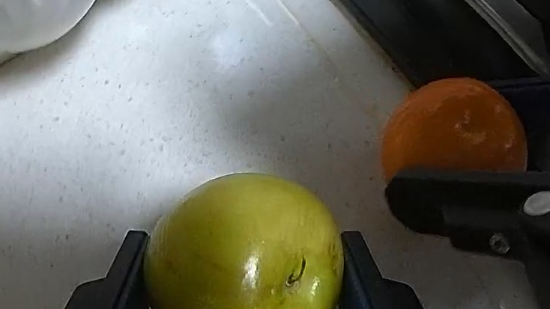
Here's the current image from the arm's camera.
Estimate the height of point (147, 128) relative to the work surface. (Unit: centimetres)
0.0cm
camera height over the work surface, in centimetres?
13.4cm
